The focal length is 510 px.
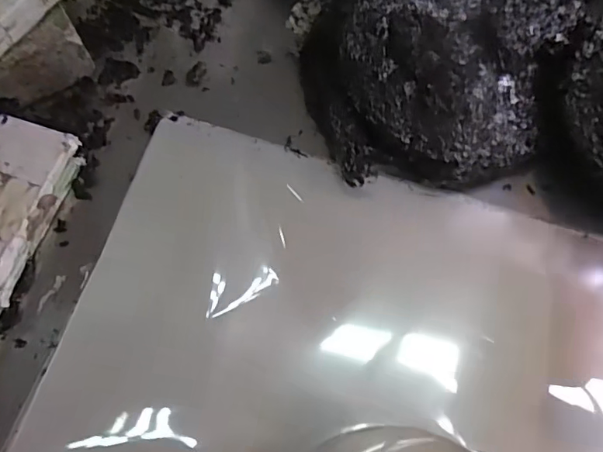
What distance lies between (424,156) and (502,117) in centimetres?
7.2

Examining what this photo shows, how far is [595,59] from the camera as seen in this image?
41.6 centimetres

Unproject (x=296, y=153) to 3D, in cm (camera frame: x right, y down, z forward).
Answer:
(-0.4, -6.0, 44.0)

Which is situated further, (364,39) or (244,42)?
(244,42)

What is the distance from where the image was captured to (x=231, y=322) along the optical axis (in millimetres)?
411

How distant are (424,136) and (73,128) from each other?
302 mm

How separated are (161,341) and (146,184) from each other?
0.13 meters

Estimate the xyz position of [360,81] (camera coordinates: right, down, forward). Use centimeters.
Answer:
(4.8, -11.6, 42.4)

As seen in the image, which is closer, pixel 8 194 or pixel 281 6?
pixel 8 194

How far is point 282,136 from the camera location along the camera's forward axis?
447mm

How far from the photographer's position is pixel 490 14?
43.6 cm

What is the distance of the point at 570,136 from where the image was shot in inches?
16.04

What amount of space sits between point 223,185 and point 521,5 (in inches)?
11.12

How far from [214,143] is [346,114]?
0.377ft

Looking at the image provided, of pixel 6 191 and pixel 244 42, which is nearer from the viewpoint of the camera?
pixel 6 191

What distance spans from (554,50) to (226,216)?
311mm

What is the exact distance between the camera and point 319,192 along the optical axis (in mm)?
438

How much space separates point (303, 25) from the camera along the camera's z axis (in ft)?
1.64

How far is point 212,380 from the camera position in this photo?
0.40 metres

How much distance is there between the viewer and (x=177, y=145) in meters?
0.44

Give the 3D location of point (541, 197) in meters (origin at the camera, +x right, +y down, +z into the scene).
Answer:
(0.201, -0.023, 0.426)
